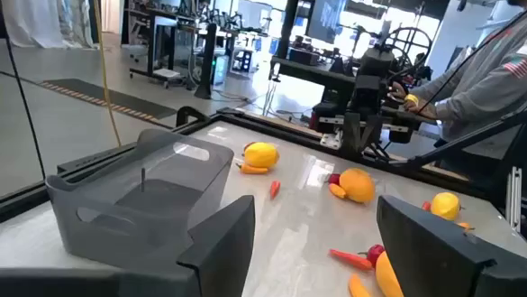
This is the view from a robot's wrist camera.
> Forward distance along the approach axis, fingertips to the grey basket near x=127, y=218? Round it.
approximately 0.13 metres
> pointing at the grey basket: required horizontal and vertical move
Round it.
left 0.16 metres / down 0.08 metres
